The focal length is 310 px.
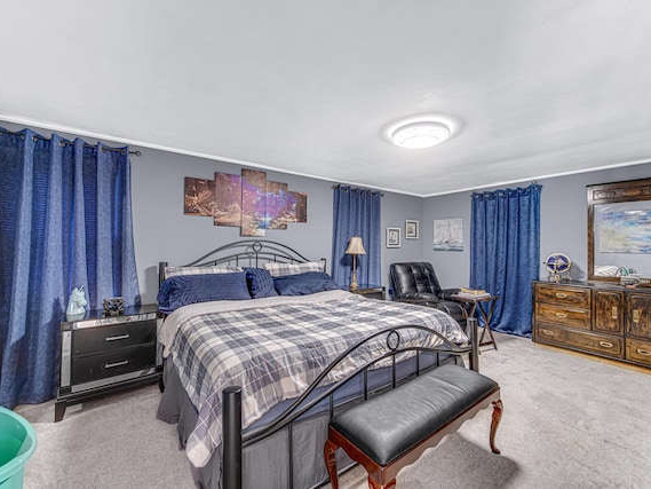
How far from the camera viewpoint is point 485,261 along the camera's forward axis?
4.96 meters

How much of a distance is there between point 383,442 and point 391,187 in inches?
176

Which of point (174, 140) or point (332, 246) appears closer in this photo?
point (174, 140)

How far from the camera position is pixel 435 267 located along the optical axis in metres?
5.90

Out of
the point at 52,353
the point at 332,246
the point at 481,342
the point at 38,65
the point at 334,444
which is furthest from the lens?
the point at 332,246

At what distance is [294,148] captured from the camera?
332cm

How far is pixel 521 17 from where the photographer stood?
1338 millimetres

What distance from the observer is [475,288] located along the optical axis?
508 cm

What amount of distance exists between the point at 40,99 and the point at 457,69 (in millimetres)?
2898

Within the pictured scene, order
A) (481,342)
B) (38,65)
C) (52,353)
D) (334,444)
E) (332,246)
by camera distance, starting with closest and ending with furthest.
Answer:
(334,444), (38,65), (52,353), (481,342), (332,246)

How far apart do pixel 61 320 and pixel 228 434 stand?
251cm

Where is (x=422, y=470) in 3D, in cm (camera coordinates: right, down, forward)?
(59, 135, 182)

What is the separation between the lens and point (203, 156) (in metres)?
3.65

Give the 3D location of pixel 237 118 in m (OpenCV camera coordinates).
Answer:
(-0.72, -1.04, 2.58)

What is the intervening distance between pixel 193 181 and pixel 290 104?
1.83 m

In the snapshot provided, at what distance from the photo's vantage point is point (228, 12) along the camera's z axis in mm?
1403

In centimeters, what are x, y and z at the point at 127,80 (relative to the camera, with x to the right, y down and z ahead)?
(-125, -104, 203)

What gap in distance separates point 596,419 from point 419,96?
2.76m

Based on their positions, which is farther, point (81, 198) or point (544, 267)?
point (544, 267)

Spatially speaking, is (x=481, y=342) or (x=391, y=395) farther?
(x=481, y=342)

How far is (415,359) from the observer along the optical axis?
223 centimetres

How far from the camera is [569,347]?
12.1 ft

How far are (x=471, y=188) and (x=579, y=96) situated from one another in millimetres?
3264
